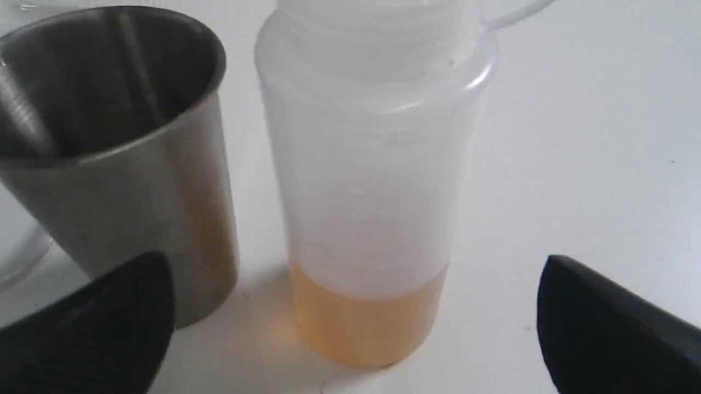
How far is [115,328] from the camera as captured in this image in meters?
0.089

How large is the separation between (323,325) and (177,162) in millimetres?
88

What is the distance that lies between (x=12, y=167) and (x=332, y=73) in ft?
0.307

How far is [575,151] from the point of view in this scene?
1.082 feet

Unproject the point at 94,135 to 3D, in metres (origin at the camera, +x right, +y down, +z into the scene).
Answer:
(-0.107, -0.021, 0.206)

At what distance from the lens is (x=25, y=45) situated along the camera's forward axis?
178 millimetres

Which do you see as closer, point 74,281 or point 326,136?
point 326,136

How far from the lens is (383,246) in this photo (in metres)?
0.153

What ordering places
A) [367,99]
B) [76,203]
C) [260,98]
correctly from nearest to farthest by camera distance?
[367,99] → [76,203] → [260,98]

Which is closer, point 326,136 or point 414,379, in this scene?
point 326,136

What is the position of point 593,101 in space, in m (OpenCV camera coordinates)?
(0.181, -0.063, 0.370)

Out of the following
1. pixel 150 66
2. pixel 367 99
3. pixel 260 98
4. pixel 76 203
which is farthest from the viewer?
pixel 260 98

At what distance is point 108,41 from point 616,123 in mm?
326

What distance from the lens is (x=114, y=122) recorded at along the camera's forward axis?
0.689ft

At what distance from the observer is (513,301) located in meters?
0.248

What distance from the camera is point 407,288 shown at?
0.569ft

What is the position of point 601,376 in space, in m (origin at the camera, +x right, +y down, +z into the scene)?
(0.045, 0.034, 0.089)

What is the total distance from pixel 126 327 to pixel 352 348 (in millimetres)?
128

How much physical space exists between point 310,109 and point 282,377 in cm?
14.0

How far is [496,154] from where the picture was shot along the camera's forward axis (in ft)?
1.068

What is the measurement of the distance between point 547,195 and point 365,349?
16.1cm

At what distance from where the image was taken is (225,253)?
224 millimetres

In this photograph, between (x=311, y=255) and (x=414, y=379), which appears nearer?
(x=311, y=255)
